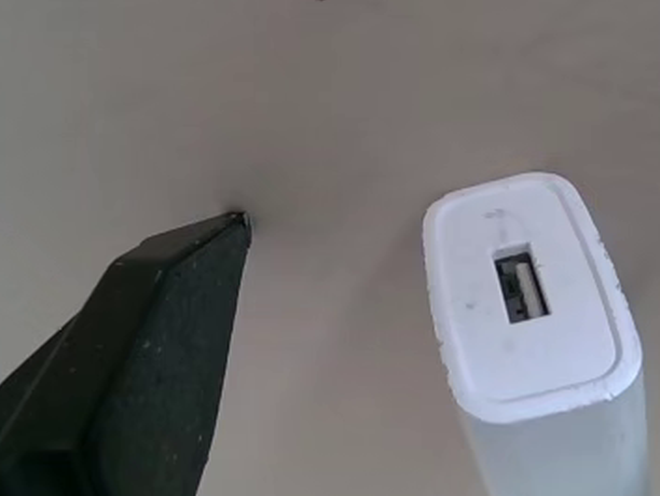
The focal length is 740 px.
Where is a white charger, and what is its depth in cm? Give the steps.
Position in the image: (539, 360)
Edges: (455, 400), (642, 349)
Size in the image = √((642 - 455)² + (400 - 349)²) = 194 px
Physical size ≈ 2.3 cm
Distance = focal length · physical size / size in the image = 740 · 2.3 / 194 = 8.8 cm
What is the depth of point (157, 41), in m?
0.089
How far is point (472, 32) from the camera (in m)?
0.093
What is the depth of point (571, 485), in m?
0.091
